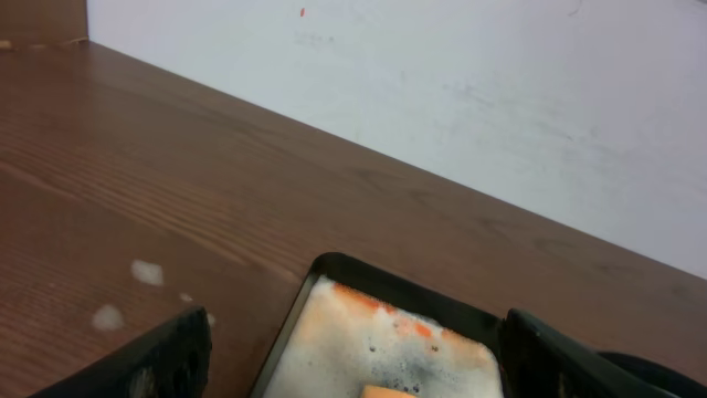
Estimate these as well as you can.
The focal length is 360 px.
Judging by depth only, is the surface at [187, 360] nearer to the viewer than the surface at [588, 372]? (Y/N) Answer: N
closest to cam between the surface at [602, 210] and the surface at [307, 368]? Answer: surface at [307, 368]
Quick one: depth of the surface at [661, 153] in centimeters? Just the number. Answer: 55.5
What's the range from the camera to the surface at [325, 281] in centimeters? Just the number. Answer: 31.3
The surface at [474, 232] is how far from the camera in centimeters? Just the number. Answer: 48.8
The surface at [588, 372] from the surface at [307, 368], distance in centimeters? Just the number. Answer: 21.6
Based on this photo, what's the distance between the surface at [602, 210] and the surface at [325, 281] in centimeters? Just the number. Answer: 54.5
